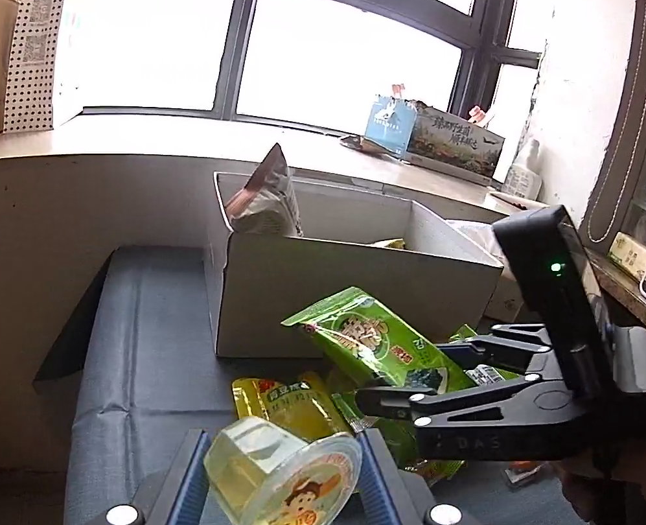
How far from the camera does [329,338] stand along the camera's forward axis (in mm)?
260

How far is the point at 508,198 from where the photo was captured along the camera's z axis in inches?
35.21

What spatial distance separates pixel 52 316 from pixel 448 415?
0.563 meters

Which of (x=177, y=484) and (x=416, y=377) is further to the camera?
(x=416, y=377)

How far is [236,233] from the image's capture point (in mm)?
294

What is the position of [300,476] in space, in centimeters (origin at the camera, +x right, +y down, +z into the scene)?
(-0.5, 5.2, 8.7)

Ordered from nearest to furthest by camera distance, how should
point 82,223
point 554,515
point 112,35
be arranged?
1. point 554,515
2. point 82,223
3. point 112,35

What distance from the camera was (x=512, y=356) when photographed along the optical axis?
0.750 ft

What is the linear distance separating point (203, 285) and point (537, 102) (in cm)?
98.8

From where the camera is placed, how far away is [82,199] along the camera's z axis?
0.453 m

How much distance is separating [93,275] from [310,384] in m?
0.375

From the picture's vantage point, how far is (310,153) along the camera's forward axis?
0.693m

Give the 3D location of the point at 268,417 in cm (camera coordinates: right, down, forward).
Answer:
(-3.9, 11.1, 27.1)

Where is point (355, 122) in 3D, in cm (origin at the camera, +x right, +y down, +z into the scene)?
(10.3, -42.5, 115.5)

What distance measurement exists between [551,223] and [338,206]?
402 millimetres

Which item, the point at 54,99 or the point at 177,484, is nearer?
the point at 177,484

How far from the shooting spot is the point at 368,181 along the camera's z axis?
592mm

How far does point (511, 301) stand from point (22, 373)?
79.2cm

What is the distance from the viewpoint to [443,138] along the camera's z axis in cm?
93.8

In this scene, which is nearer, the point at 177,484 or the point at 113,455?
the point at 177,484

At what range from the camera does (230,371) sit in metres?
0.328

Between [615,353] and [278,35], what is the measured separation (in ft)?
3.535

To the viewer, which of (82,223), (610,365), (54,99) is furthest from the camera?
(54,99)
